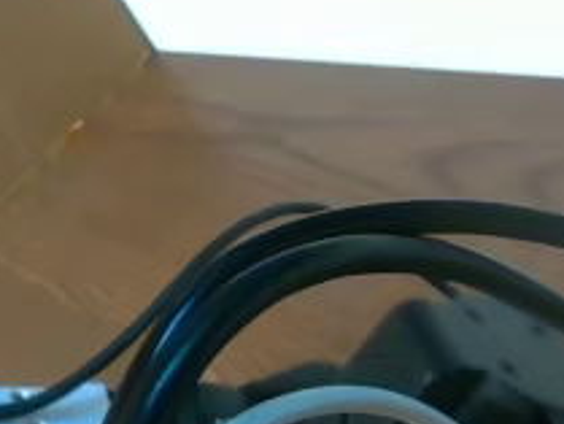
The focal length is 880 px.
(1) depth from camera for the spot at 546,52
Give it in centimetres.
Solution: 73.8 cm
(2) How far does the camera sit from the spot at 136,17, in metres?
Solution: 1.123 m
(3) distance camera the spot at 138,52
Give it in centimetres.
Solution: 114.2 cm
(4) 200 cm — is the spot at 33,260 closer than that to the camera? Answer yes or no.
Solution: yes
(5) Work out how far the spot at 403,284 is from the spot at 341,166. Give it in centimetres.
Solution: 16.4 cm
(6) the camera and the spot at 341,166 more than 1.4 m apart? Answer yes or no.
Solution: no
